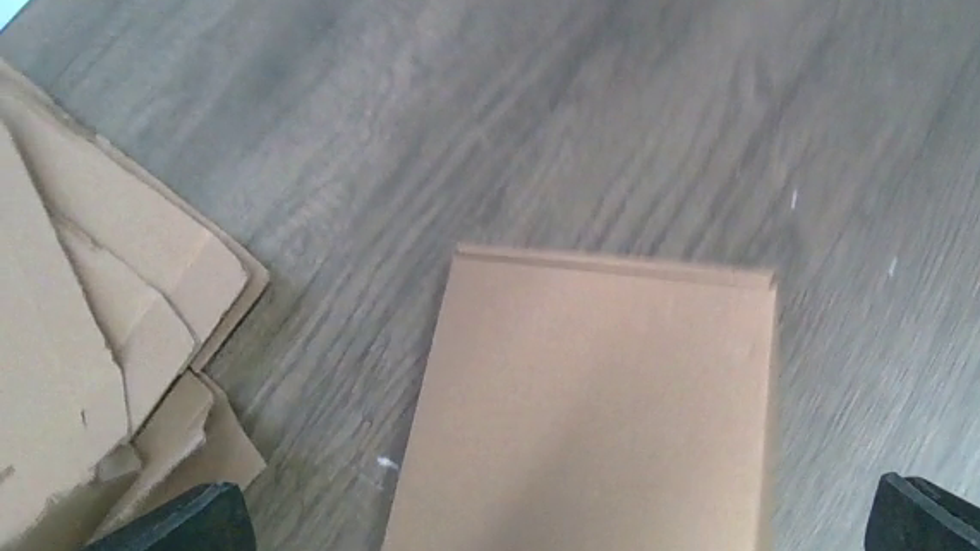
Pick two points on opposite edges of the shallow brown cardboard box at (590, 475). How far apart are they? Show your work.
Real size ≈ 13.2 cm
Edges: (404, 464), (765, 487)
Size in pixels = √((765 - 404)² + (487 - 464)²) = 362 px
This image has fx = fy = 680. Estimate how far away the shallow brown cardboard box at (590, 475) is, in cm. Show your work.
Distance = focal length · real size / size in pixels = 680 · 13.2 / 362 = 24.8 cm
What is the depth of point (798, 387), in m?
0.267
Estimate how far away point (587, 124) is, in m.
0.334
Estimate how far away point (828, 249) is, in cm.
28.5
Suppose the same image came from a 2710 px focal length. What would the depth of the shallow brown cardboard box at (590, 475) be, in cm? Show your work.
Distance = focal length · real size / size in pixels = 2710 · 13.2 / 362 = 98.8 cm
